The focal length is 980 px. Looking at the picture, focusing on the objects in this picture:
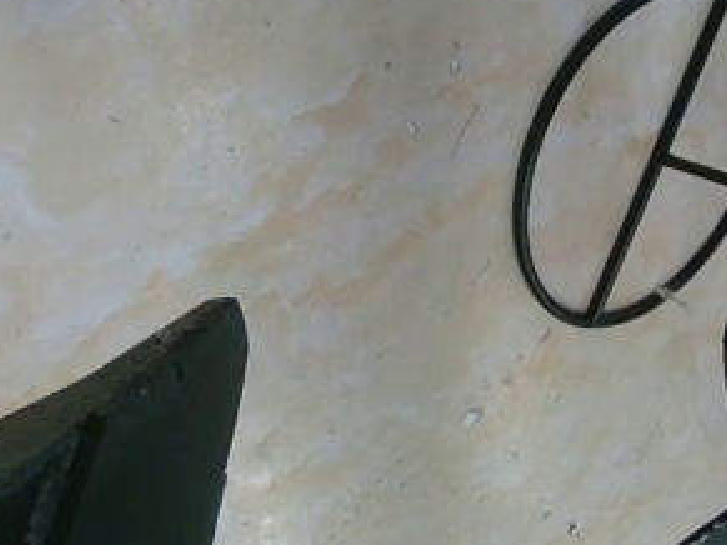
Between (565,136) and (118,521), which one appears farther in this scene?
(565,136)

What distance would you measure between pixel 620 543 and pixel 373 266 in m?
0.257

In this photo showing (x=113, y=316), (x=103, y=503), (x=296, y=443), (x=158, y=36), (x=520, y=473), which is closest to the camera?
(x=103, y=503)

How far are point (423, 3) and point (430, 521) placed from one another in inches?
8.16

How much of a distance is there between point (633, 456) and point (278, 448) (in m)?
0.206

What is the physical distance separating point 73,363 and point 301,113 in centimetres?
9.0

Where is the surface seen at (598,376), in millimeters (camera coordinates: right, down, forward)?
(101, 44, 413)

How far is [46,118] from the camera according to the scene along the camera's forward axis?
9.28 inches

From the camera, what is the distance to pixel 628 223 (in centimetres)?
37.6

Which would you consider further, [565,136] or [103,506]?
[565,136]

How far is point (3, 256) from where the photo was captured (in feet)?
0.805

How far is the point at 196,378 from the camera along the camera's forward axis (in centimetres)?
13.1

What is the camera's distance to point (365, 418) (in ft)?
1.125

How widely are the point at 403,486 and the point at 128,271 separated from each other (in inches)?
5.98

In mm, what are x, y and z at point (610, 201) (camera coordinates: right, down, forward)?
(95, -27, 367)

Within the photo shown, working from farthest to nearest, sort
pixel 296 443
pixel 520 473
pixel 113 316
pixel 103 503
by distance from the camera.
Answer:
1. pixel 520 473
2. pixel 296 443
3. pixel 113 316
4. pixel 103 503

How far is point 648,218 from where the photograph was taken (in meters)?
0.385

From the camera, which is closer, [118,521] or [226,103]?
[118,521]

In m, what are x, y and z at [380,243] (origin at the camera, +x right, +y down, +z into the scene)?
(0.006, -0.009, 0.311)

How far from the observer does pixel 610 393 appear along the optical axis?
424 mm

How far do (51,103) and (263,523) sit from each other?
0.541 feet

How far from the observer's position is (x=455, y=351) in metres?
0.353

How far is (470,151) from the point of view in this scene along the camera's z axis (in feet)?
1.033
